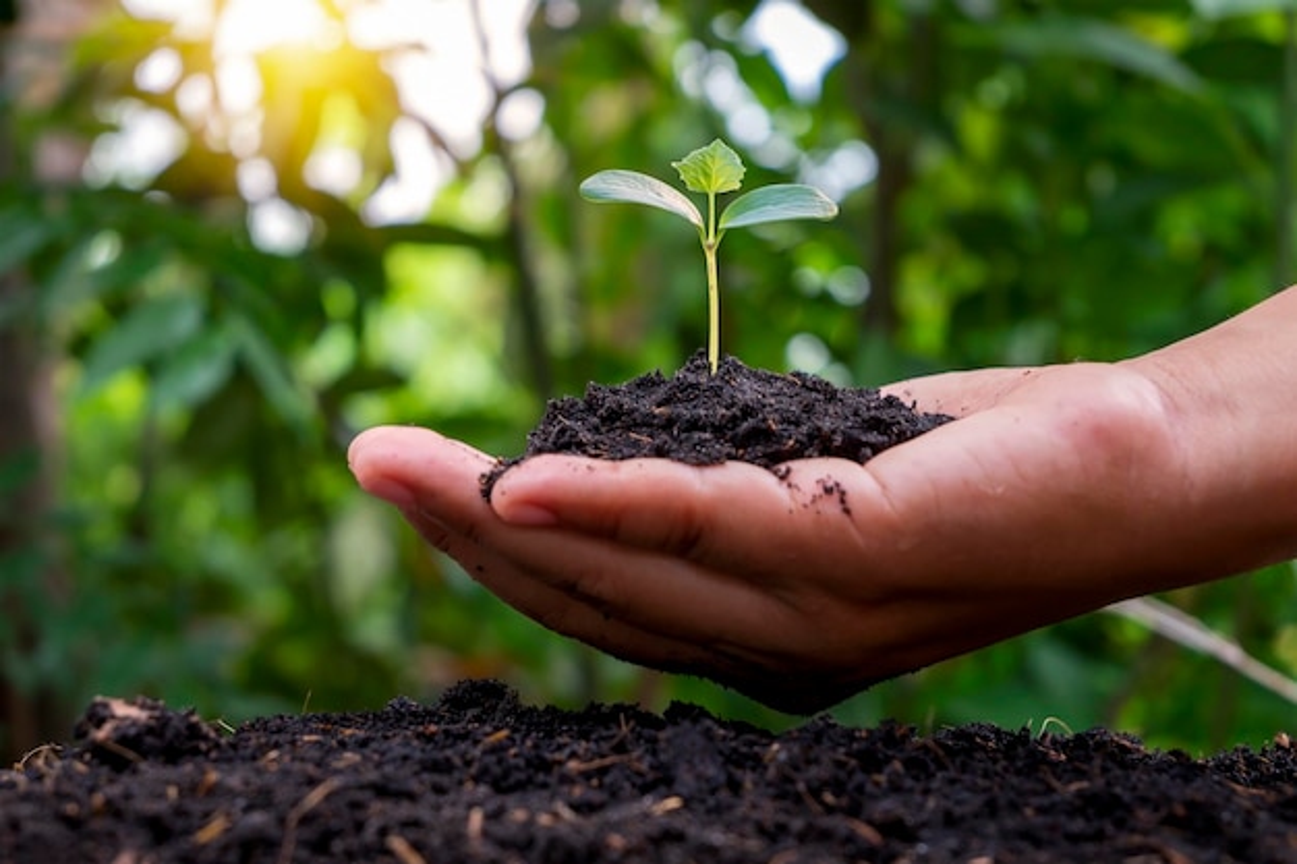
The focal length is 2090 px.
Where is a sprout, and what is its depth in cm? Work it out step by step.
Pixel: (711, 228)
Edges: (585, 181), (833, 216)
Size in the image = √((833 - 585)² + (216 - 181)²) = 250 px
True size ≈ 5.1 cm
Distance = focal length · true size / size in the image = 2090 · 5.1 / 250 = 42.6 cm
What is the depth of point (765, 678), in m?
0.405
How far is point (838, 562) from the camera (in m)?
0.379
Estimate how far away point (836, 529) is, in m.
0.374
